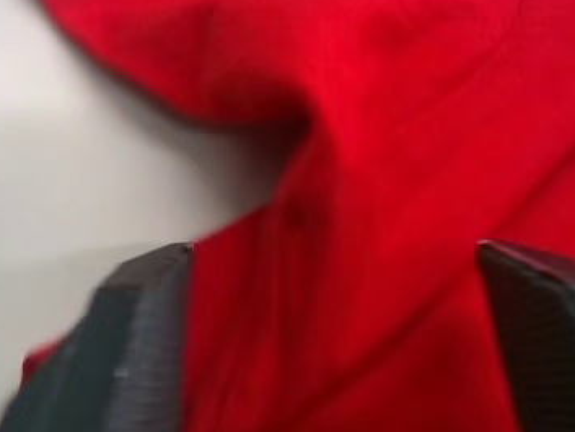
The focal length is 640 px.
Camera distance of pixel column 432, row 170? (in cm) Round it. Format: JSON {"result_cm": 12}
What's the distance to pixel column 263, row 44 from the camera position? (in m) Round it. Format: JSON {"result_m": 0.11}
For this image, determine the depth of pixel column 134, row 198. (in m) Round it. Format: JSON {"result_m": 0.13}
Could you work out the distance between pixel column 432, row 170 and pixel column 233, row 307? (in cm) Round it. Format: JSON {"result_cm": 5}
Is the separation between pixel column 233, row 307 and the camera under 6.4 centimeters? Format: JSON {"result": false}
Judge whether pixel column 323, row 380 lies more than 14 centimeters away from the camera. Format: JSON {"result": false}
